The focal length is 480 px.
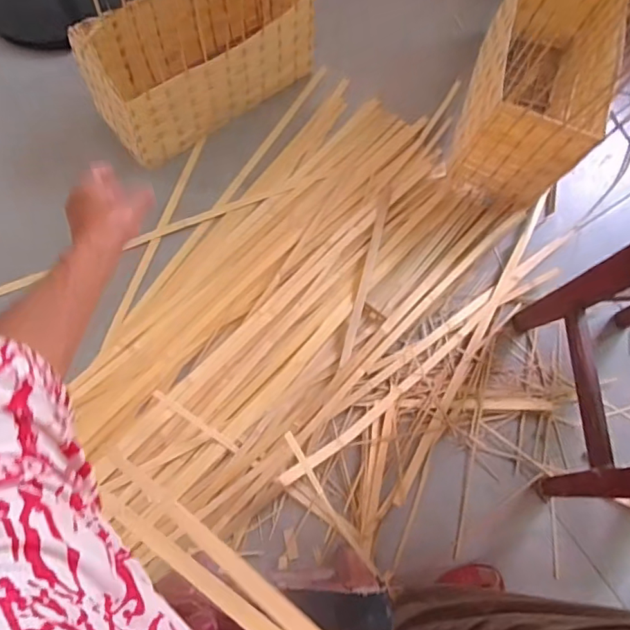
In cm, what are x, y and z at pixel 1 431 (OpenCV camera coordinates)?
(-17.7, 6.5, 25.5)

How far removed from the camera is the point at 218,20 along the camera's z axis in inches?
41.30

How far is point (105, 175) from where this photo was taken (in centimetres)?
52.4

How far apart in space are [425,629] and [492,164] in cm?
76.0

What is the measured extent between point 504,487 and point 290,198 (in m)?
0.65

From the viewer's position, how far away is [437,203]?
965 millimetres

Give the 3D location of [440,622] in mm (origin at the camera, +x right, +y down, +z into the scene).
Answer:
(155, 386, 599)

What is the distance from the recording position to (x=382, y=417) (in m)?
0.84

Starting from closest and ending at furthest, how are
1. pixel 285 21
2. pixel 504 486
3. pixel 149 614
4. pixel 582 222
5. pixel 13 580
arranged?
pixel 13 580, pixel 149 614, pixel 504 486, pixel 285 21, pixel 582 222

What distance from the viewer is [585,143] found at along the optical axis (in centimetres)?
83.8

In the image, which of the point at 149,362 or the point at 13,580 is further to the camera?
the point at 149,362

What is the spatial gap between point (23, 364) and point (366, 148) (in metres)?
0.87

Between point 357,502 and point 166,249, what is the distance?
0.59 meters

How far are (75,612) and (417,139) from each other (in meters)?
1.02

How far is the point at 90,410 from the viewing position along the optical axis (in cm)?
77.8

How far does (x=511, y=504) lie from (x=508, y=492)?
21mm

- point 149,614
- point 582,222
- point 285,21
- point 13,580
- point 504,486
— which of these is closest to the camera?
point 13,580

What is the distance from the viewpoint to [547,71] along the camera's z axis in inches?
44.14

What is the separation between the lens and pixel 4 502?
21.4 cm

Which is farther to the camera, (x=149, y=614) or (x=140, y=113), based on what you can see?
(x=140, y=113)

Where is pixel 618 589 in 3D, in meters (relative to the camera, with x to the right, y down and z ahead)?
(0.494, 0.452, 0.811)

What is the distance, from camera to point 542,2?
107.8cm

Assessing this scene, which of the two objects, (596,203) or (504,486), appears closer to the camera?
(504,486)
